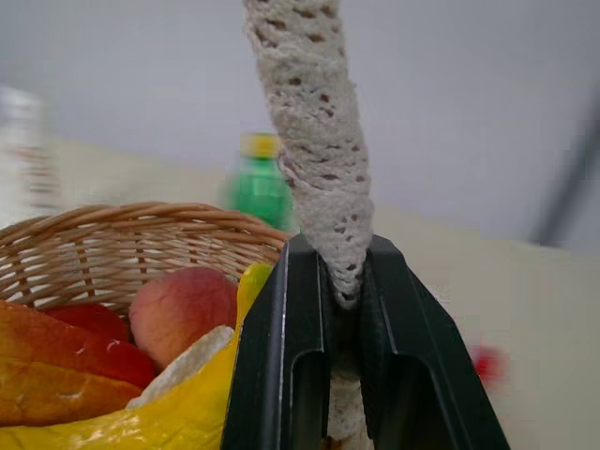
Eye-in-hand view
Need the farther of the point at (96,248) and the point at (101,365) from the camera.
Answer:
point at (96,248)
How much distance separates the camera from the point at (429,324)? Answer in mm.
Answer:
61
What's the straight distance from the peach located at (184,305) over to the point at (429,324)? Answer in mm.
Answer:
162
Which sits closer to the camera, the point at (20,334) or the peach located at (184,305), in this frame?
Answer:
point at (20,334)
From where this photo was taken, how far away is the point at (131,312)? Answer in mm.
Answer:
205
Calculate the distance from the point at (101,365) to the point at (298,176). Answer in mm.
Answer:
151
